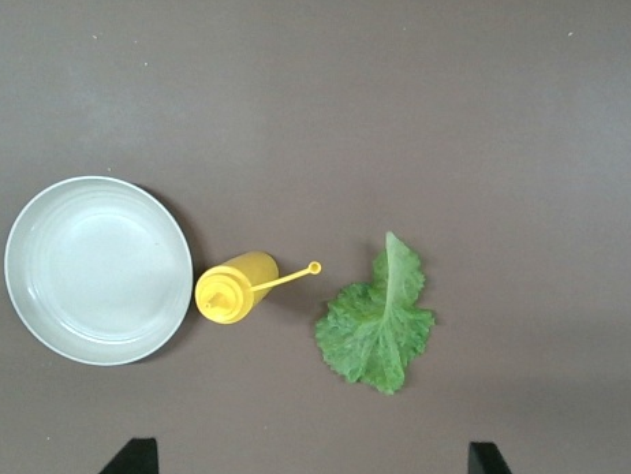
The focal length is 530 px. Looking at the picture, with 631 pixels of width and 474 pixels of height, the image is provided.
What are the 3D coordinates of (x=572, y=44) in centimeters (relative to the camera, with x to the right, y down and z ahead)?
(25.8, -19.3, 51.9)

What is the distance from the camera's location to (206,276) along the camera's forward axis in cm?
42.4

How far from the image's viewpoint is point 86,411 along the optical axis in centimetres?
60.4

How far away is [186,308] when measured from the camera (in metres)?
0.56

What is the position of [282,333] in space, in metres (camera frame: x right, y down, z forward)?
(-0.036, 0.106, 0.574)

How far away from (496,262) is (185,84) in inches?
14.70

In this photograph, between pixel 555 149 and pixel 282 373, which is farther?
pixel 282 373

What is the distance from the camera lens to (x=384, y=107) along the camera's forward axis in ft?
1.78

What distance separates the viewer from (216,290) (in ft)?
1.37

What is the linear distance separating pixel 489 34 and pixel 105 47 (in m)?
0.39

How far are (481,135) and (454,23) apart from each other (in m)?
0.12

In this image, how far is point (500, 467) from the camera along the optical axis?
0.416ft

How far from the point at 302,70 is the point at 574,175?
0.30 meters

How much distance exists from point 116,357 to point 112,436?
0.339 ft

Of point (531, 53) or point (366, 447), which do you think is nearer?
point (531, 53)

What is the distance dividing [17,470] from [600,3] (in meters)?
0.81

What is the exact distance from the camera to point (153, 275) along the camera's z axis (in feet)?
1.89

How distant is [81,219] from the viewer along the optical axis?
0.58 m

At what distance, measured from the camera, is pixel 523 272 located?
0.54 metres

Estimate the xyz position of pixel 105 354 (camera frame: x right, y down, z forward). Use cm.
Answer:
(-22.4, 12.7, 57.8)

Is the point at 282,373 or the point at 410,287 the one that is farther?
the point at 282,373
